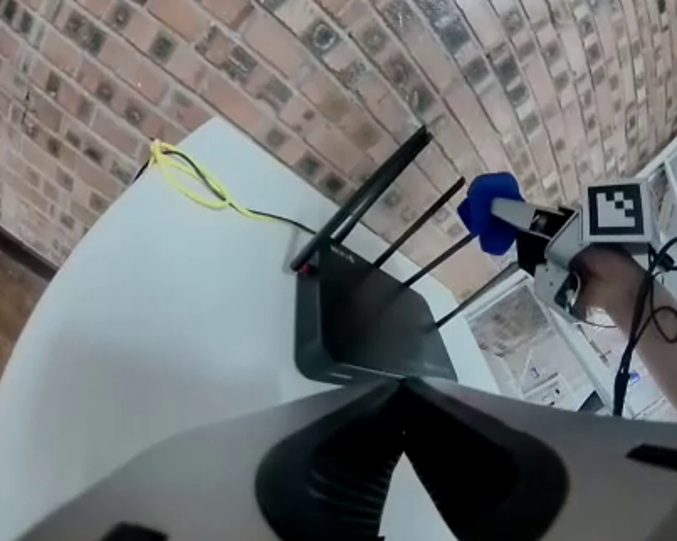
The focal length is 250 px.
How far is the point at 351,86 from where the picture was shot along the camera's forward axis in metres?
0.38

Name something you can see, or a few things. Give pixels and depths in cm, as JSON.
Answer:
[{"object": "router", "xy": [362, 328], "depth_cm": 27.1}]

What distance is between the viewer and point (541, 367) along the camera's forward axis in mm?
1247

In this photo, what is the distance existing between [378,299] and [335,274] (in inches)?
2.91

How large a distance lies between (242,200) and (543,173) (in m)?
0.72

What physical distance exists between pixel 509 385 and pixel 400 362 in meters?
1.34

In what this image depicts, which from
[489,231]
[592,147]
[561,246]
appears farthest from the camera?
[592,147]

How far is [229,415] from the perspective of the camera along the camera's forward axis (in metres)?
0.17

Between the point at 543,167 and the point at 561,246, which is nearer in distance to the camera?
the point at 561,246

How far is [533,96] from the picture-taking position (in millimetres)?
368

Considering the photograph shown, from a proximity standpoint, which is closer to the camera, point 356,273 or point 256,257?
point 256,257

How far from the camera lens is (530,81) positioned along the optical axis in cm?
34.6

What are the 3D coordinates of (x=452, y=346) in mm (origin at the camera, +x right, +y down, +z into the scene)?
(254, 182, 531)

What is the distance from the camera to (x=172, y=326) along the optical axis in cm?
18.5

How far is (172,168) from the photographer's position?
0.27 metres

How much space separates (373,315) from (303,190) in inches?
11.53

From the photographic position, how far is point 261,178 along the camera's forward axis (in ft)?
1.29

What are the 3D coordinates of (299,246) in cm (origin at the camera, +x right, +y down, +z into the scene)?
(-5.5, -3.4, 36.2)
